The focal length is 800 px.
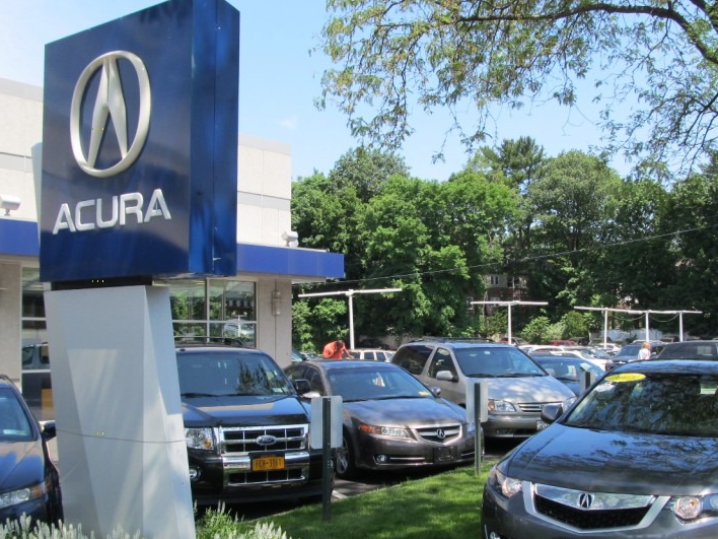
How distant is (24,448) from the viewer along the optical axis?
6726 millimetres

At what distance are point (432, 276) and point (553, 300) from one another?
21.5m

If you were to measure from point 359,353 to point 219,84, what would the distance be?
2585 centimetres

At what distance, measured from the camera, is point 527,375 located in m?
13.0

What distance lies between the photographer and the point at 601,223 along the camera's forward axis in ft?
224

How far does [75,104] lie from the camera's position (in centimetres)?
550

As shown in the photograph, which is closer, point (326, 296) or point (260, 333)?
point (260, 333)

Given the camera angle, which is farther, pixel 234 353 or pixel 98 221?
pixel 234 353

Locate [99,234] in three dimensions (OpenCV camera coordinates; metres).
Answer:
(-1.65, -0.21, 5.22)

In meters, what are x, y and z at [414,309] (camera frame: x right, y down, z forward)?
(3.58, 2.56, 51.19)

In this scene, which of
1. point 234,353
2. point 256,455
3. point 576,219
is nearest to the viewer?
point 256,455

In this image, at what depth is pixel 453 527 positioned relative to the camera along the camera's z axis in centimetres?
674

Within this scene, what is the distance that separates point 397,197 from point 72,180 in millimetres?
47511

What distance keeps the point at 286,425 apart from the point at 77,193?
3.66 meters

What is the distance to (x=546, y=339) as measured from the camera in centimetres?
6251

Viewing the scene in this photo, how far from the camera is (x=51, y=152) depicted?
5638mm

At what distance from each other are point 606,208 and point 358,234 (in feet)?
81.4

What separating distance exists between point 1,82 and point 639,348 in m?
28.4

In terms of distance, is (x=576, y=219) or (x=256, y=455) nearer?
(x=256, y=455)

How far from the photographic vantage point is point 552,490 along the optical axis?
4905 mm

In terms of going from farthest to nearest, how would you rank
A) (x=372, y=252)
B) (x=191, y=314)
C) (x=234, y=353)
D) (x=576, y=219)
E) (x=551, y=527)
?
(x=576, y=219) → (x=372, y=252) → (x=191, y=314) → (x=234, y=353) → (x=551, y=527)

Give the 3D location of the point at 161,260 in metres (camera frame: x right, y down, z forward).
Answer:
(-1.16, -0.05, 4.78)

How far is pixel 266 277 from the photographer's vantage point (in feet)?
60.9
